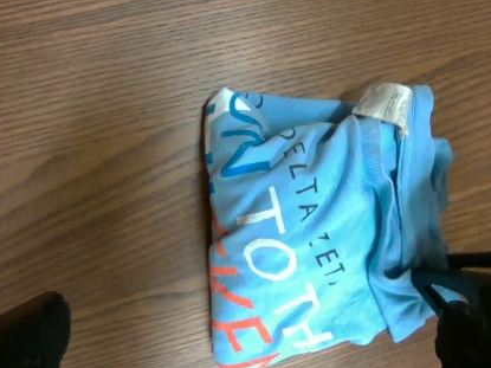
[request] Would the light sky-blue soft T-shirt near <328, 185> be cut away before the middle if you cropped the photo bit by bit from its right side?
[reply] Yes.
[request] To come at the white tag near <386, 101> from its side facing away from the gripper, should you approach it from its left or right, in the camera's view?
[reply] Right.
